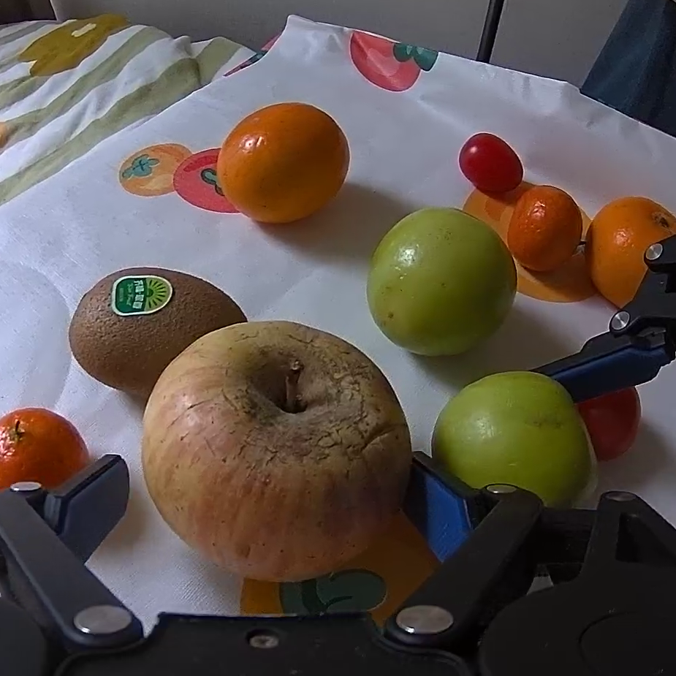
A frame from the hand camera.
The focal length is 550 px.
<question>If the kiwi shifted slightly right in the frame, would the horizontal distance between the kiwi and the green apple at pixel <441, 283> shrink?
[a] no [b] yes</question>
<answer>[b] yes</answer>
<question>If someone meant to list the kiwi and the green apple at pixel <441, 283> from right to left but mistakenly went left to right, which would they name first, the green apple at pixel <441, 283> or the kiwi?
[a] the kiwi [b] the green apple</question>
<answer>[a] the kiwi</answer>
